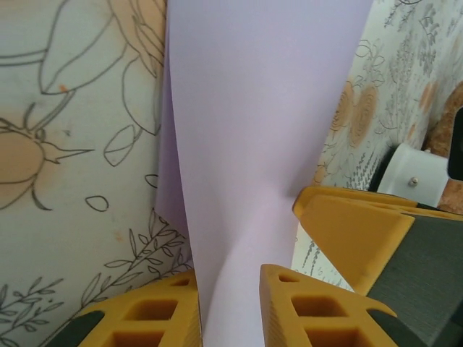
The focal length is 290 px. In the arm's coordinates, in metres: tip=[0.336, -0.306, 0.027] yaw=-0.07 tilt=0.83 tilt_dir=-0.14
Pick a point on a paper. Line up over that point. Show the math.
Paper: pixel (259, 69)
Where the gripper would land: (208, 261)
Error right in the image ≈ 0.028 m
Error up in the image ≈ 0.061 m
Image right, in the arm's axes = (cos(yaw), sin(yaw)) = (cos(-0.07), sin(-0.07)) = (0.998, -0.070)
Image up, in the arm's axes = (-sin(yaw), cos(yaw)) = (0.070, 0.998)
Move = error right × image right + error up × image up = 0.028 × (0.998, -0.070) + 0.061 × (0.070, 0.998) = (0.032, 0.059) m
Target = tip + move = (0.336, -0.306) + (0.032, 0.059) = (0.368, -0.247) m
Distance to move = √(0.032² + 0.059²) = 0.067 m
Lined up to begin with (within 0.02 m)? 0.067 ≥ 0.02, so no
